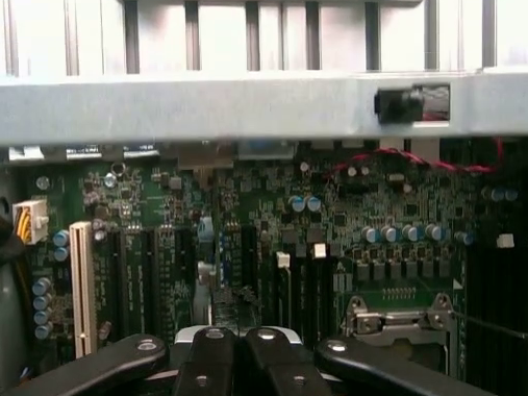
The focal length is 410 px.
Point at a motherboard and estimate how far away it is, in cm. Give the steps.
Pixel: (320, 243)
Edges: (33, 245), (464, 261)
Apparent span = sqrt((464 - 33)^2 + (261 - 245)^2) = 431 px
Real span ≈ 27.2 cm
Distance = focal length * real span / apparent span = 410 * 27.2 / 431 = 25.9 cm
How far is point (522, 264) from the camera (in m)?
0.257
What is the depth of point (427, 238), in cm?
25.8
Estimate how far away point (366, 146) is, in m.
0.243
